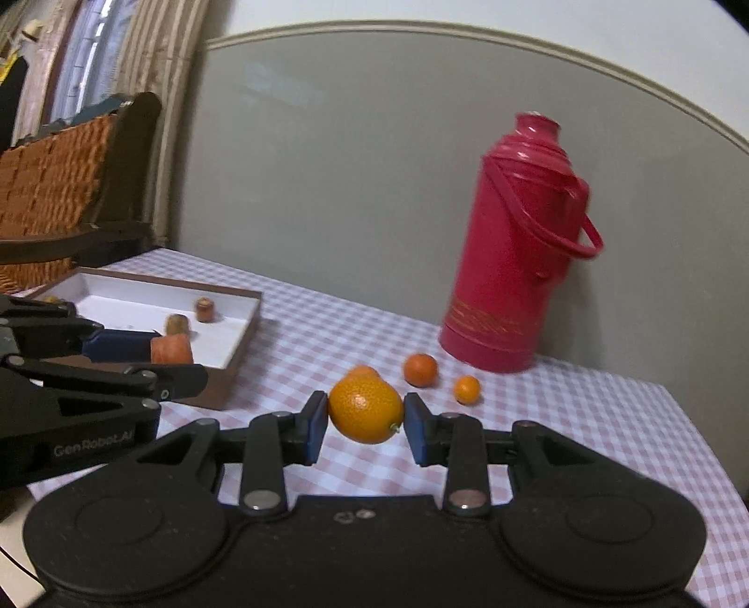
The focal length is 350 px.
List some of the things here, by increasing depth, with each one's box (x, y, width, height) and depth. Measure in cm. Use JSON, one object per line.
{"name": "brown cylindrical snack", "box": [151, 333, 43, 31], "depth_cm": 17.4}
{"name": "red thermos flask", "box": [440, 113, 163, 259], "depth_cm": 35.0}
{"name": "brown cylindrical snack", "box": [165, 314, 25, 21], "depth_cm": 37.7}
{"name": "brown cylindrical snack", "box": [195, 297, 20, 26], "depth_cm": 43.7}
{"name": "white cardboard box", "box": [27, 268, 235, 141], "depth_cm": 44.1}

